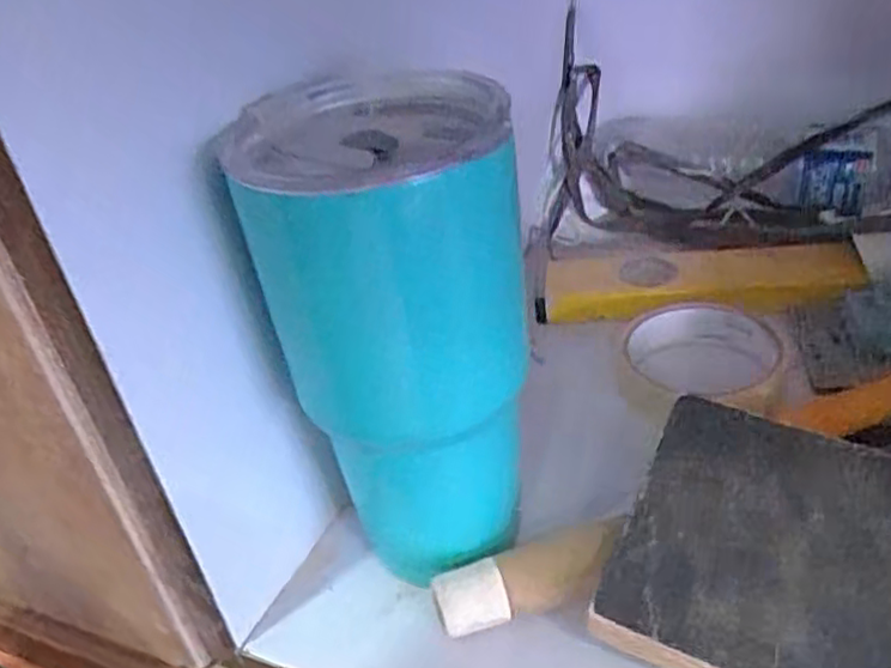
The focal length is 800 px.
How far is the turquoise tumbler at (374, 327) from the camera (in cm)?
33.1
